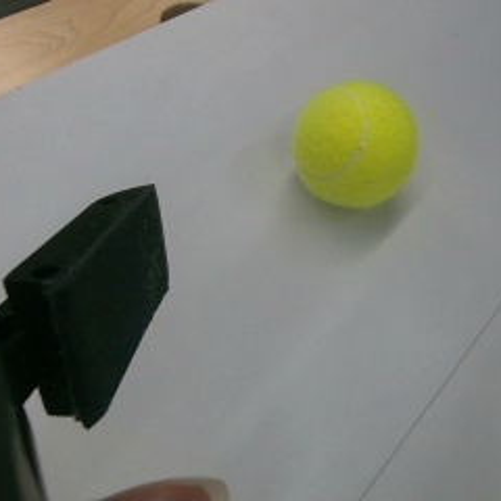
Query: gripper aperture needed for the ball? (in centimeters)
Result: approximately 6.3 cm
